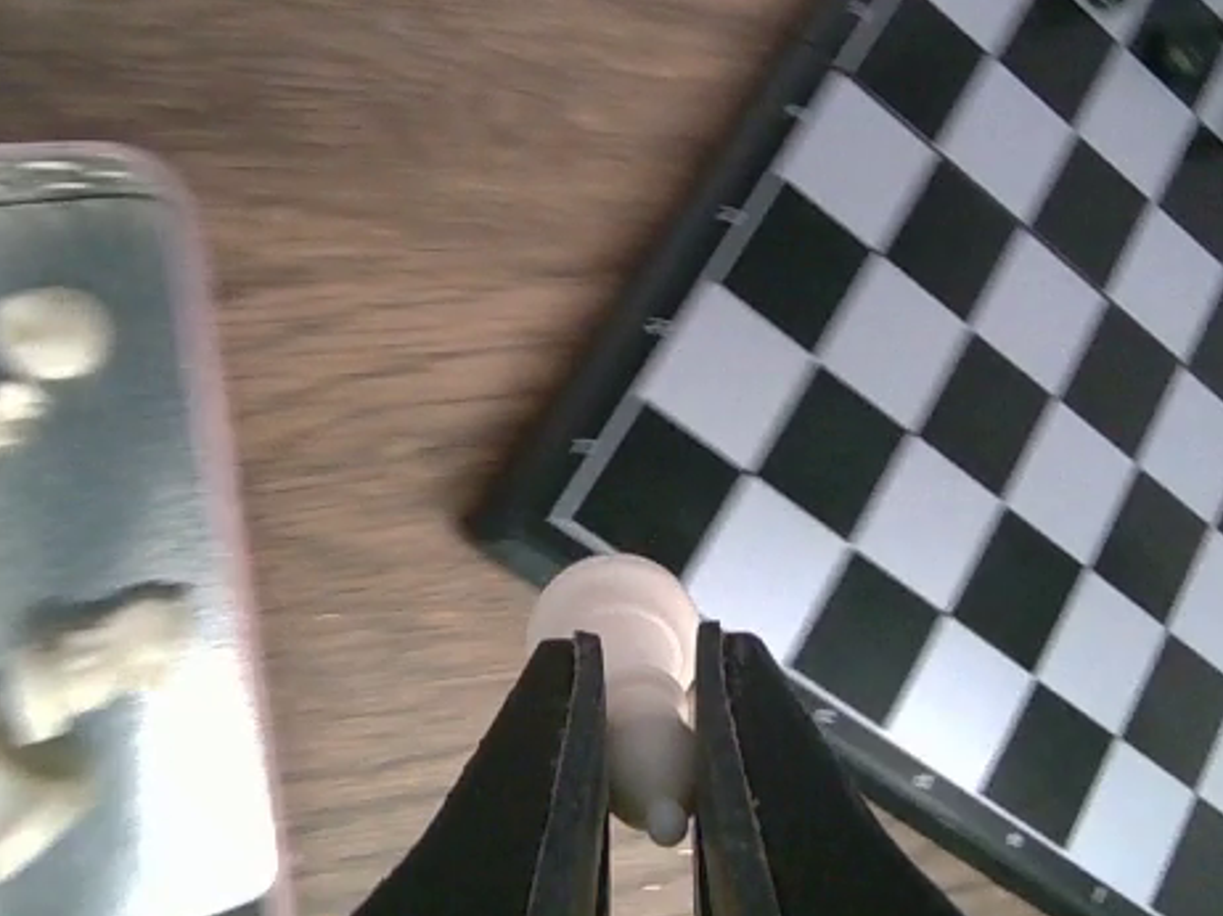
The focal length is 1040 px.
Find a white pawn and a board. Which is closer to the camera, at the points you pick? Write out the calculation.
White pawn: at (115, 655), depth ≈ 19.3 cm
Board: at (1015, 390), depth ≈ 26.4 cm
Depths: 19.3 < 26.4
Closer to the camera: white pawn
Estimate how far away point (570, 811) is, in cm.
6.5
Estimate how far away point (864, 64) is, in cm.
25.7
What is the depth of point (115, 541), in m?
0.204
